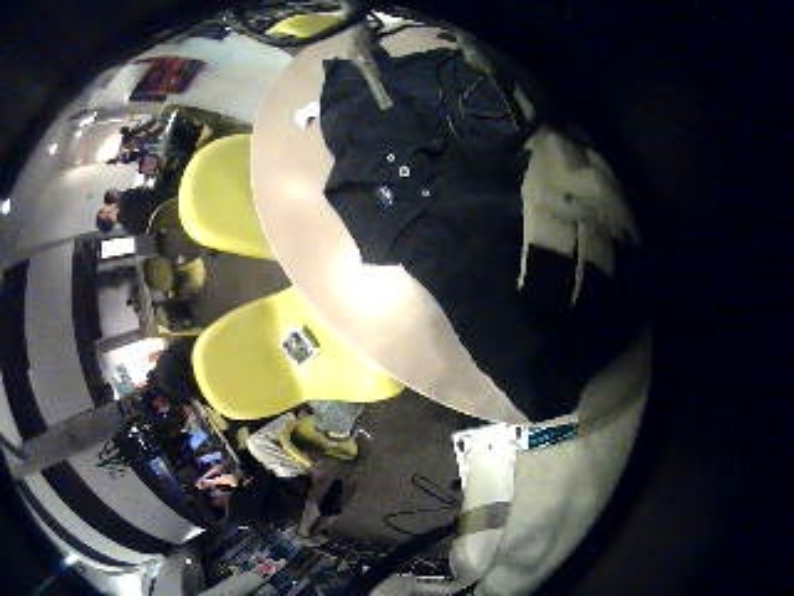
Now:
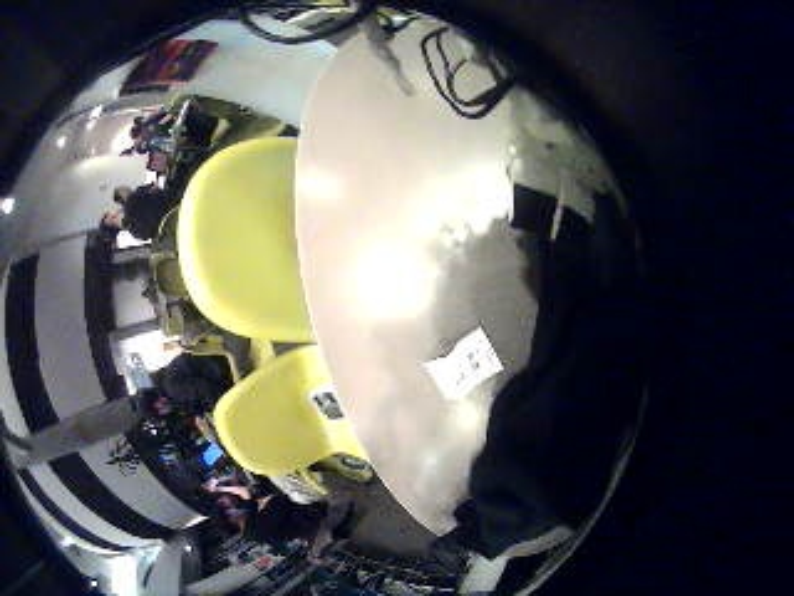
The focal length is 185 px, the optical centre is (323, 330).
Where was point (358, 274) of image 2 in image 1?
[276, 170]
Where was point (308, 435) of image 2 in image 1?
[283, 380]
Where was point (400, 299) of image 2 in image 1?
[291, 170]
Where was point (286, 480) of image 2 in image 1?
[267, 451]
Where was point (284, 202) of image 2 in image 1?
[251, 172]
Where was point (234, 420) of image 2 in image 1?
[210, 360]
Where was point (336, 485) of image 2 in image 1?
[322, 462]
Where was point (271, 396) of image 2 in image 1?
[245, 337]
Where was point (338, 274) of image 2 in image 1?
[269, 174]
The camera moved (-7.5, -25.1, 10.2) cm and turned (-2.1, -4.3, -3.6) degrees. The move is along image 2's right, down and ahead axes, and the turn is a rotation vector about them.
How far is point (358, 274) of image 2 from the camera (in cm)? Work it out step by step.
Match in image 1: (276, 170)
Lens distortion: too large to triangulate
Depth by eye ≈ 14.9 cm
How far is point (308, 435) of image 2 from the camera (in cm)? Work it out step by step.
Match in image 1: (283, 380)
Lens distortion: too large to triangulate
Depth by eye ≈ 70.5 cm
